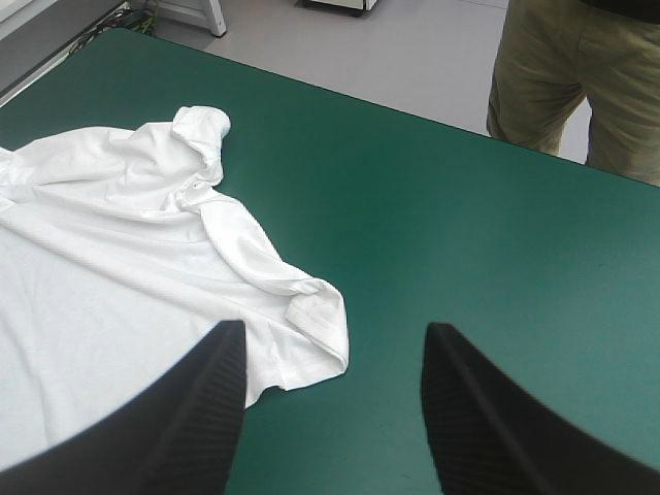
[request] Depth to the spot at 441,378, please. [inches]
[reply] About 4.1 inches
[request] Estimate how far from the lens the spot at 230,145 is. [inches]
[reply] About 28.9 inches
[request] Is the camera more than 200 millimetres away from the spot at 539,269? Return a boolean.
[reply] True
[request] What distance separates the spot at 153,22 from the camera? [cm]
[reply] About 262.6 centimetres
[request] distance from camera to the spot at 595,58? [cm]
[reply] About 79.3 centimetres
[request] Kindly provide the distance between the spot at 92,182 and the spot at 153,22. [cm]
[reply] About 222.6 centimetres
